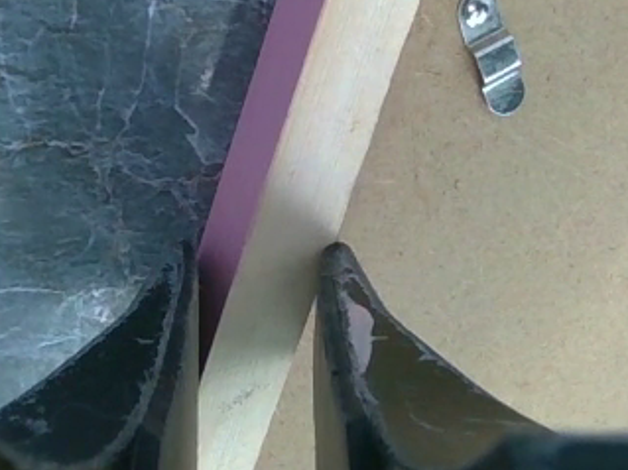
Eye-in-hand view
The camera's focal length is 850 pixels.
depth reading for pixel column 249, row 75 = 142 mm.
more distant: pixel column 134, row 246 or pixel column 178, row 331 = Pixel column 134, row 246.
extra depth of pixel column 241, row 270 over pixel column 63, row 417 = 52 mm.
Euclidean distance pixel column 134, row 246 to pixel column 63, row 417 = 73 mm.
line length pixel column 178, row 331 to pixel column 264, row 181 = 32 mm.
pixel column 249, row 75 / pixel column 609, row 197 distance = 83 mm.
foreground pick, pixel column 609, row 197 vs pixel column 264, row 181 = Pixel column 264, row 181.
